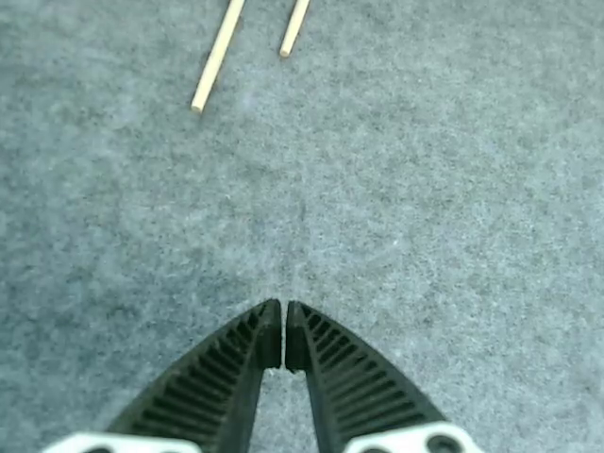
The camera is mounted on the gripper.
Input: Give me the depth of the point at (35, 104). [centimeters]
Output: Roughly 18.9 cm from the viewpoint.
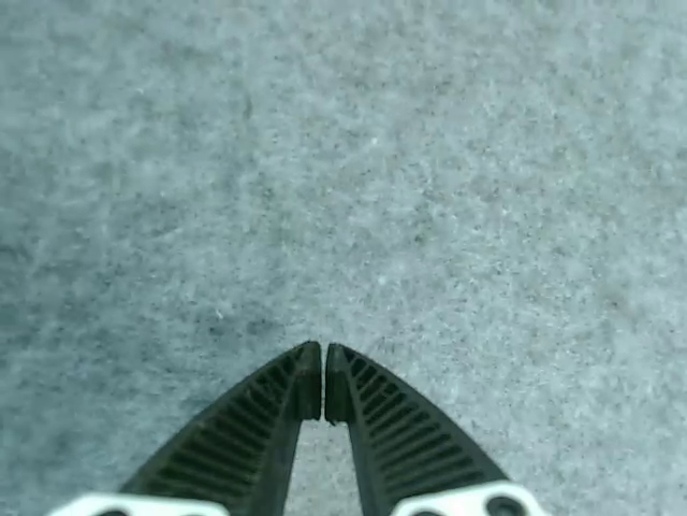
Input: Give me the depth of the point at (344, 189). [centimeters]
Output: Roughly 16.6 cm from the viewpoint.
